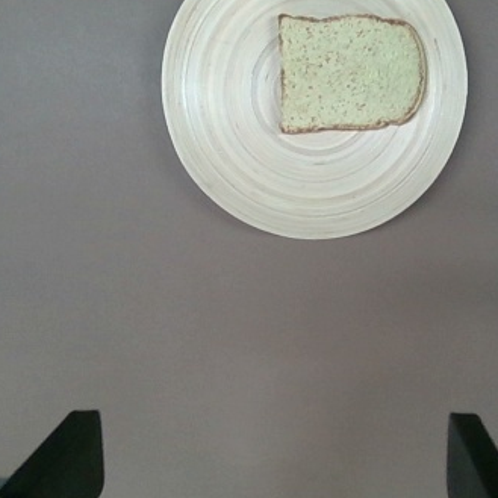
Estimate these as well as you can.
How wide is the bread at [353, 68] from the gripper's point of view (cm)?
~14.3 centimeters.

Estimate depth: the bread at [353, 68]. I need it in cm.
~57.8 centimeters.

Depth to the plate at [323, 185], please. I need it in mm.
~617 millimeters.

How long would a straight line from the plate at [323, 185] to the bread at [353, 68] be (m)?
~0.122 meters.

